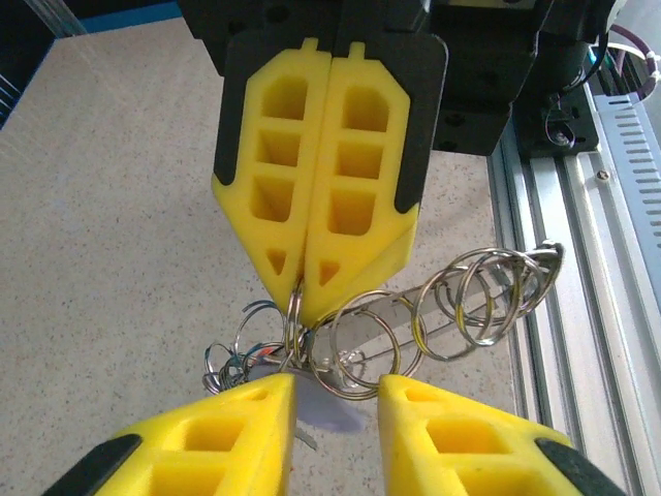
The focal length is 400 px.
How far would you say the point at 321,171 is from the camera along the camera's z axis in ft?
0.303

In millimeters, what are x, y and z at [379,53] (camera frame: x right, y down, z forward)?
(11, -44, 90)

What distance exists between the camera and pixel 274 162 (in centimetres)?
10.3

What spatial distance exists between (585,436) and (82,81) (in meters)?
0.786

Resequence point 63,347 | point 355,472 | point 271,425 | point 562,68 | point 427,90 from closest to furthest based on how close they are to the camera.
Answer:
point 271,425
point 427,90
point 355,472
point 562,68
point 63,347

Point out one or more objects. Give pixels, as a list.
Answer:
- keyring [296,331]

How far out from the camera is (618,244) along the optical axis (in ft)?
1.100

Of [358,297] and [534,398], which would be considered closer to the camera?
[358,297]

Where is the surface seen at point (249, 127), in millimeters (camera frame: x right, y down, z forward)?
(-19, -28, 95)

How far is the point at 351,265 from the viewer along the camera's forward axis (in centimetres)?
9.2

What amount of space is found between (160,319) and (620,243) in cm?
42.5

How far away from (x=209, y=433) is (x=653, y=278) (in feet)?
1.219

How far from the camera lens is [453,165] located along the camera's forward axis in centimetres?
40.8

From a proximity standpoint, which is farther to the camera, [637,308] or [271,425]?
[637,308]

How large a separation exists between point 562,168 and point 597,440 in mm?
237

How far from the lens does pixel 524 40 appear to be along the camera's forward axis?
11.2 centimetres

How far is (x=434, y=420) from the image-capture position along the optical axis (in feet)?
0.227

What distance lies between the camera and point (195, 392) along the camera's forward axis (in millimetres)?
356
